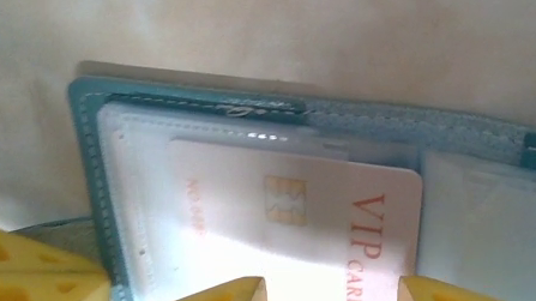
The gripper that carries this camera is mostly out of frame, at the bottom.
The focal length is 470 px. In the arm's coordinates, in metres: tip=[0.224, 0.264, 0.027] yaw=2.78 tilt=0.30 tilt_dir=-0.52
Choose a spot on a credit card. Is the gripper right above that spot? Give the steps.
Credit card: pixel (306, 187)
Going straight down, the gripper lands at: (345, 266)
Error right in the image ≈ -0.009 m
Error up in the image ≈ 0.018 m
Image right, in the arm's axes = (cos(yaw), sin(yaw)) = (cos(2.78), sin(2.78)) = (-0.935, 0.354)
Image up, in the arm's axes = (-sin(yaw), cos(yaw)) = (-0.354, -0.935)
Move = error right × image right + error up × image up = -0.009 × (-0.935, 0.354) + 0.018 × (-0.354, -0.935) = (0.002, -0.020) m
New position = tip + move = (0.224, 0.264) + (0.002, -0.020) = (0.226, 0.244) m
Length of the move = √(0.002² + (-0.020)²) = 0.02010 m
Lined up (within 0.02 m)? 0.02010 ≥ 0.02, so no
